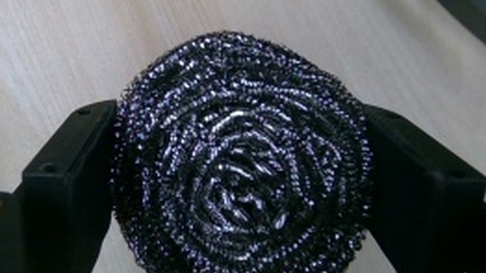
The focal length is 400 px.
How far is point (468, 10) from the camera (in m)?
0.15
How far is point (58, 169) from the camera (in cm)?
6.6
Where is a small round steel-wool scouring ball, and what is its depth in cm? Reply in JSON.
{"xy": [240, 181], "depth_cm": 6.6}
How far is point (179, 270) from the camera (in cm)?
7.2
